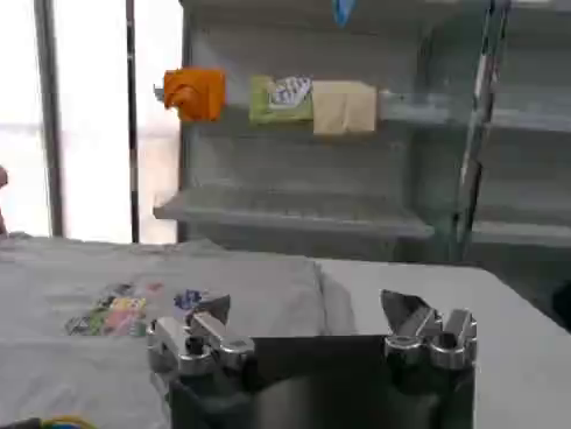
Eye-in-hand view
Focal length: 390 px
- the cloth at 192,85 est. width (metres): 0.18
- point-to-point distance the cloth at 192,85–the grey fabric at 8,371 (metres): 0.95
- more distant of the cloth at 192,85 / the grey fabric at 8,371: cloth
